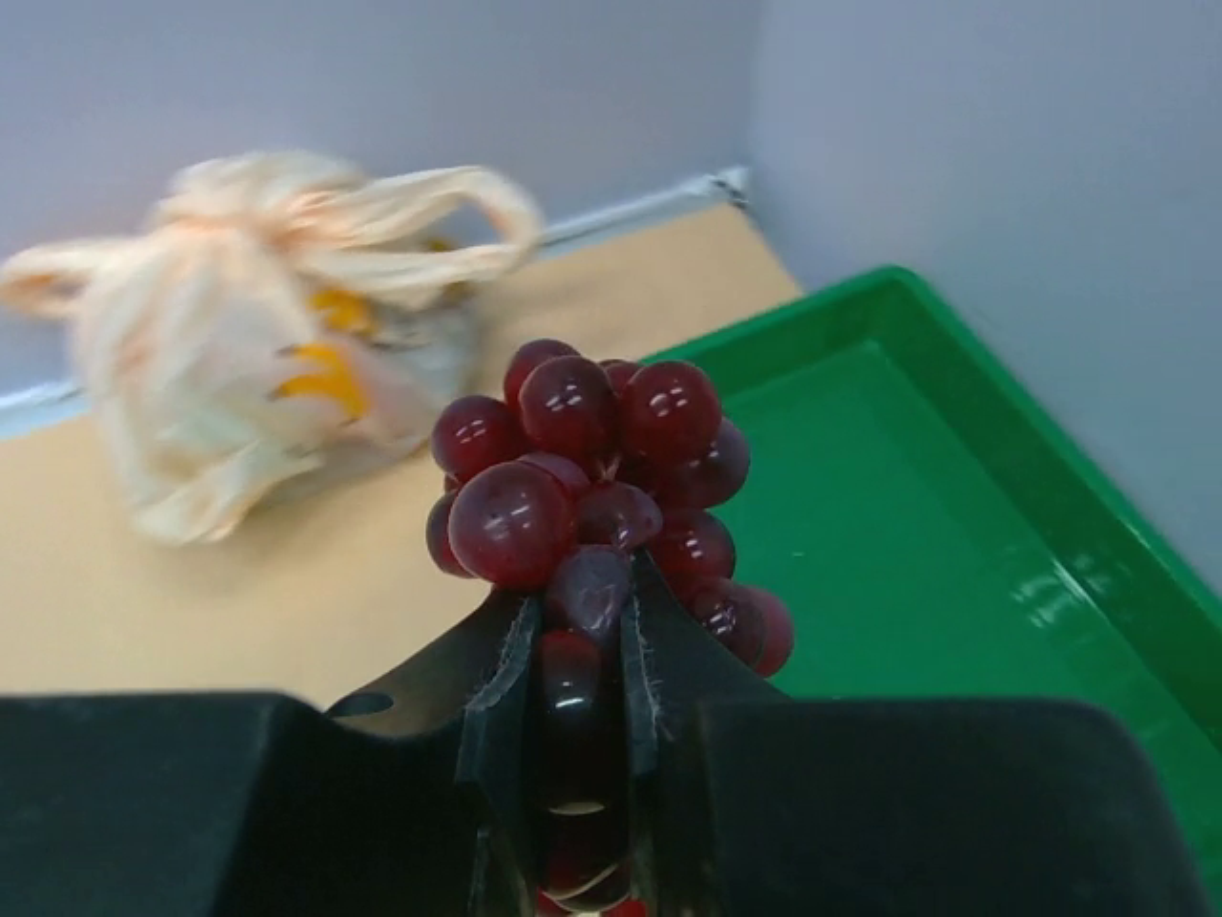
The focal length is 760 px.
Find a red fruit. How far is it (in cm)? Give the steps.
Location: (510, 530)
Opposite edges: (475, 573), (548, 475)
Size in the image = √((548 - 475)² + (573 - 475)²) = 122 px
Actual size ≈ 1.9 cm
Distance = focal length × actual size / size in the image = 760 × 1.9 / 122 = 11.8 cm
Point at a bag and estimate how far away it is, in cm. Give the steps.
Location: (273, 339)
Opposite edges: (94, 412), (527, 195)
Size in the image = √((527 - 94)² + (412 - 195)²) = 484 px
Actual size ≈ 24.8 cm
Distance = focal length × actual size / size in the image = 760 × 24.8 / 484 = 38.9 cm
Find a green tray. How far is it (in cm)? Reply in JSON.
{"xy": [948, 553], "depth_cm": 43.8}
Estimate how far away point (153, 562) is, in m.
0.445
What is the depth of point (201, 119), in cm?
42.3
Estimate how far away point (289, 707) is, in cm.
3.6
